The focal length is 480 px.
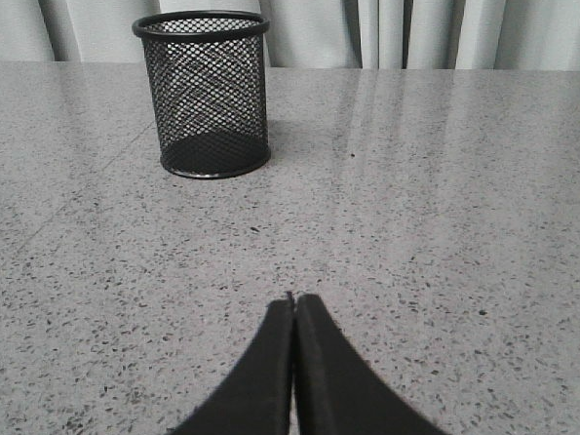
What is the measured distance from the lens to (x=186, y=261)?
0.817 ft

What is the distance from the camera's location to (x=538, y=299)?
0.719 ft

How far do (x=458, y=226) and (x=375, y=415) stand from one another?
223 mm

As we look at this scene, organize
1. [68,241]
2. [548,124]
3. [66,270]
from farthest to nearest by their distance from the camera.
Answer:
[548,124] → [68,241] → [66,270]

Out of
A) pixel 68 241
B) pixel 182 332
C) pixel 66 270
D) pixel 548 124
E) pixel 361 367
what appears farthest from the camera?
pixel 548 124

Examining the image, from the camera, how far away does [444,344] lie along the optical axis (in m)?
0.198

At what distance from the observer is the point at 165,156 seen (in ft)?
1.138

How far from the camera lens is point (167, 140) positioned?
340 millimetres

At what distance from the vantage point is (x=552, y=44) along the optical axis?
55.6 cm

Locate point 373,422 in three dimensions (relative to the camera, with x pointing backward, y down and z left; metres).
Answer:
(-0.066, 0.028, -0.011)

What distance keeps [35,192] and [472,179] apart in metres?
0.289

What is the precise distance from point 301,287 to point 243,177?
0.125 m

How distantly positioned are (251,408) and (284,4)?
0.590 meters

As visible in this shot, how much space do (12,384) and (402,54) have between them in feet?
1.784

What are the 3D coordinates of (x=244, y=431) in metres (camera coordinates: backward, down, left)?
(-0.065, 0.028, 0.006)

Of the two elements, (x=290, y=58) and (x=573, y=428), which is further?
(x=290, y=58)

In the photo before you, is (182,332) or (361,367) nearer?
(361,367)

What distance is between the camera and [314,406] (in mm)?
71

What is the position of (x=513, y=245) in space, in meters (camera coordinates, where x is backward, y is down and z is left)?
(-0.255, 0.015, -0.119)

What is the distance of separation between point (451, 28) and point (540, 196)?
1.185ft

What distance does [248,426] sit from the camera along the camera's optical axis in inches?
2.59

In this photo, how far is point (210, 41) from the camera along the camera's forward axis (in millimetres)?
284

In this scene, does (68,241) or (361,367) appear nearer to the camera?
(361,367)
